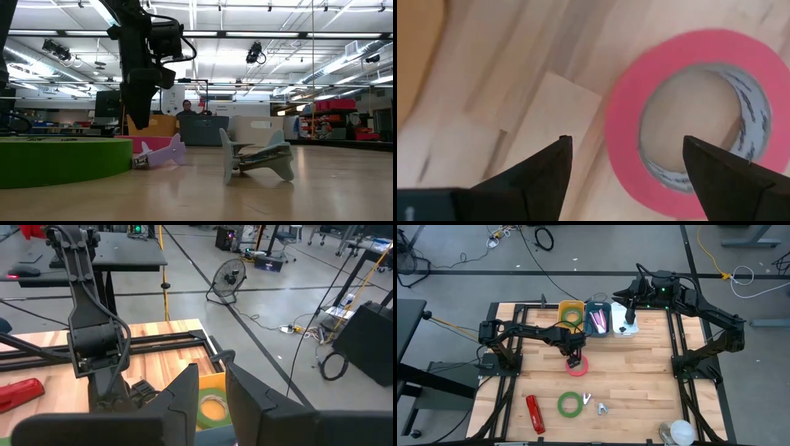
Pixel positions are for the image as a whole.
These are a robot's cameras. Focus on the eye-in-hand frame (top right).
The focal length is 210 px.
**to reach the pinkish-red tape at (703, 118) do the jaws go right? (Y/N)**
Y

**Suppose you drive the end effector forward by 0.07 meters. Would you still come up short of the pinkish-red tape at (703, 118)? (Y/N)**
N

